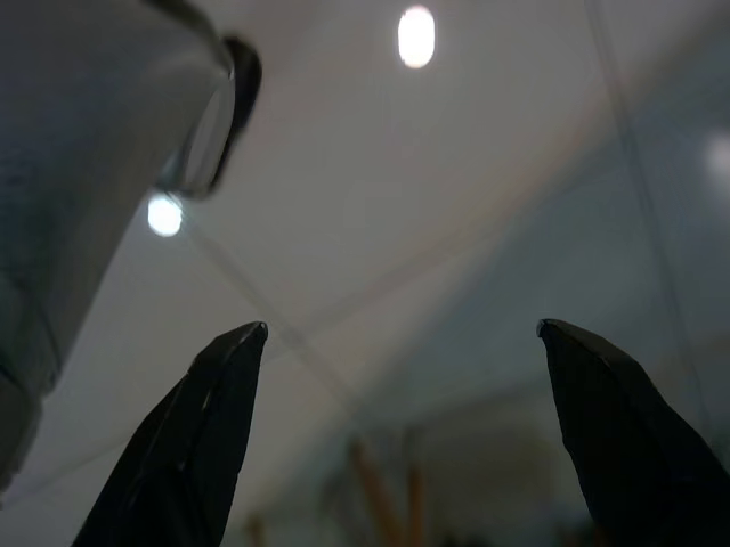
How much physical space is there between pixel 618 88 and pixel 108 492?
79.0 centimetres

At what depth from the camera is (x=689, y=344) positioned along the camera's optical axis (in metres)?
0.88

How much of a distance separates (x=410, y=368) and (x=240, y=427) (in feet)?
2.51

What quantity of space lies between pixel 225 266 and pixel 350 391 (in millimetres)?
330

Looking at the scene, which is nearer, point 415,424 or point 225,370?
point 225,370

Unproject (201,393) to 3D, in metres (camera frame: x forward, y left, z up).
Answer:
(0.079, 0.028, -0.021)

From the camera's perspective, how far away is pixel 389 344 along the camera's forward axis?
0.81 metres

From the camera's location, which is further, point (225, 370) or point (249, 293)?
point (249, 293)

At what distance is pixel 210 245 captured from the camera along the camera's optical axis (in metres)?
0.67

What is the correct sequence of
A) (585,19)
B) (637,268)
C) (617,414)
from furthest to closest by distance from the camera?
1. (637,268)
2. (585,19)
3. (617,414)

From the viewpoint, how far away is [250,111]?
566mm

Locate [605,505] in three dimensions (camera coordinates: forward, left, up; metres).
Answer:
(0.083, -0.043, -0.043)

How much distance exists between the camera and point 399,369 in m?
0.84

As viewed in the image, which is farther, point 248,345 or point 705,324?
point 705,324

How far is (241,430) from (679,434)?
0.256 ft

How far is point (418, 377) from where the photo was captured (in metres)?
0.85

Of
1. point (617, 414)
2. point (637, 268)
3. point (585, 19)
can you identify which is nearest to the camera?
point (617, 414)

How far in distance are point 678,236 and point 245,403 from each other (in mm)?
928

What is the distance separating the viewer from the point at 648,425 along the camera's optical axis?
73 mm

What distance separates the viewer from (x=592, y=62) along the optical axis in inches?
25.25

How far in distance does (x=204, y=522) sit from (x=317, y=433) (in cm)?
86.1

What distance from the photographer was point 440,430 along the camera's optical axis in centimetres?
90.9

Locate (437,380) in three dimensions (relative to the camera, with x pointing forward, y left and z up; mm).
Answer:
(854, -133, -207)
